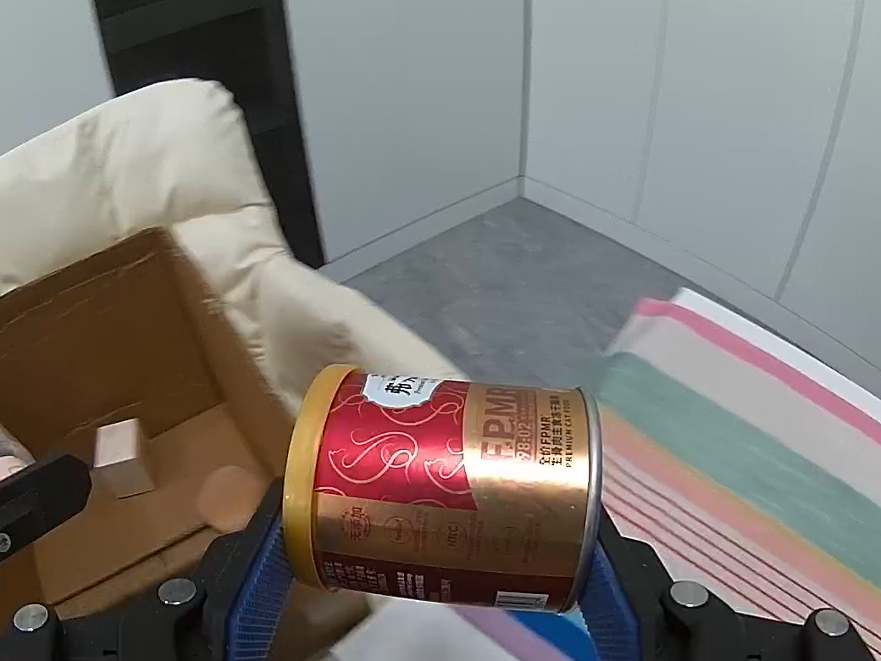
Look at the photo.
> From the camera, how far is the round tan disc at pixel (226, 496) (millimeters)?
419
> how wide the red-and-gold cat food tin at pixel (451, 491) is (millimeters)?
60
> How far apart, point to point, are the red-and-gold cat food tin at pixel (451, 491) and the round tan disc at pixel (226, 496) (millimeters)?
381
